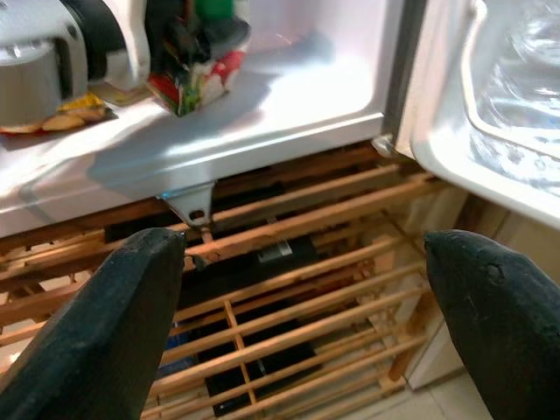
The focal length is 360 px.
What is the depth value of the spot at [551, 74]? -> 6.3 inches
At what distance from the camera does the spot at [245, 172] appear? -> 12.1 inches
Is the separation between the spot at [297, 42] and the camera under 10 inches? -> no
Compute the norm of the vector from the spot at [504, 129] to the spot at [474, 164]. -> 1.0 inches
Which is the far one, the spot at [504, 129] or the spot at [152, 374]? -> the spot at [504, 129]
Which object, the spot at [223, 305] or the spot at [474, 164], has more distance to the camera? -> the spot at [223, 305]
